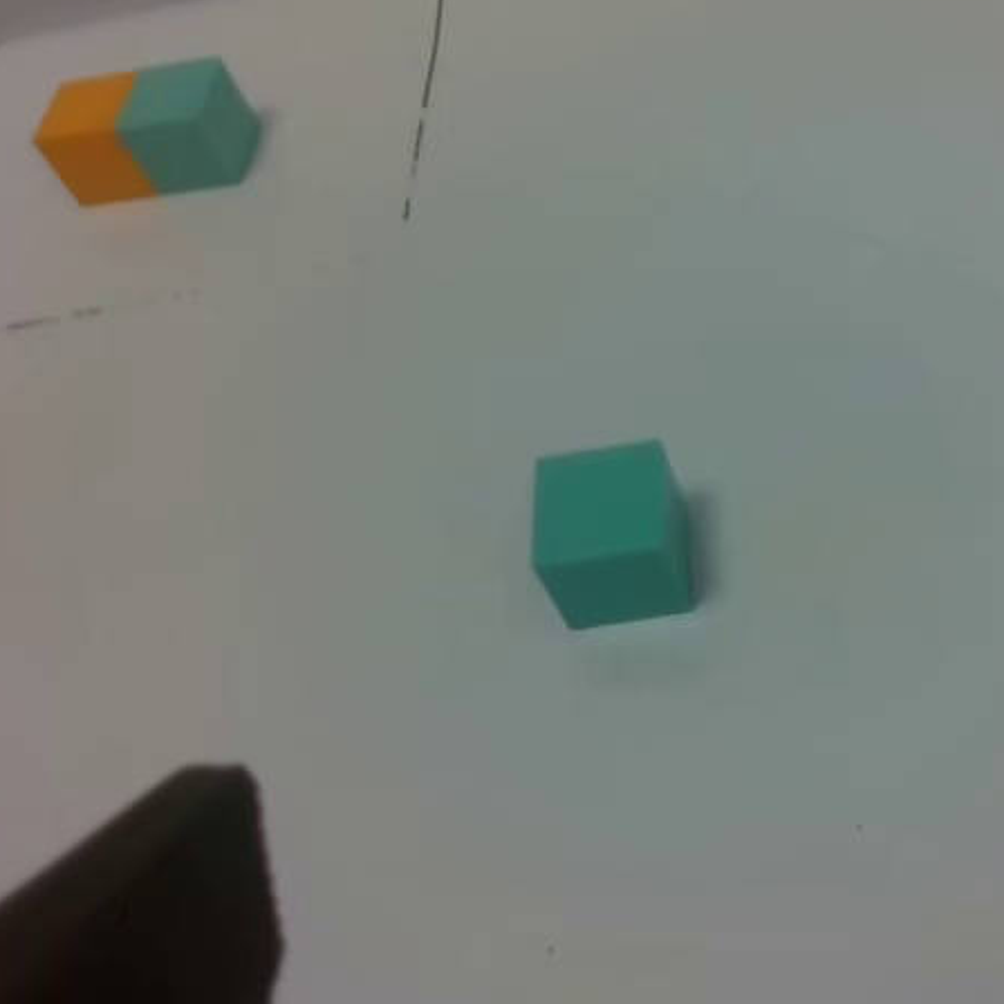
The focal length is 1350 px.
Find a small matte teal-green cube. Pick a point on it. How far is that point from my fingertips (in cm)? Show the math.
Where the fingertips would meet: at (754, 821), depth ≈ 12.0 cm
Small matte teal-green cube: at (608, 521), depth ≈ 40.3 cm
Ahead = object depth - fingertip depth = 40.3 - 12.0 = 28.3 cm
Right of the fingertips ≈ -3.3 cm
Down from the fingertips ≈ -1.7 cm
Distance = √(ahead² + right² + down²) = √(28.3² + (-3.3)² + (-1.7)²) = 28.5 cm
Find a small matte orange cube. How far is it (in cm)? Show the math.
Pixel: (75, 140)
Edges: (80, 82), (102, 203)
Apparent size = √((102 - 80)² + (203 - 82)²) = 123 px
True size ≈ 5.4 cm
Depth = focal length · true size / apparent size = 1350 · 5.4 / 123 = 59.3 cm
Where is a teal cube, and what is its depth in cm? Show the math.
Pixel: (191, 128)
Edges: (119, 138), (256, 115)
Apparent size = √((256 - 119)² + (138 - 115)²) = 139 px
True size ≈ 6.2 cm
Depth = focal length · true size / apparent size = 1350 · 6.2 / 139 = 60.2 cm
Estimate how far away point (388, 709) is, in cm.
42.1
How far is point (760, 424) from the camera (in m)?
0.463
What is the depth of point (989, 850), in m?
0.356
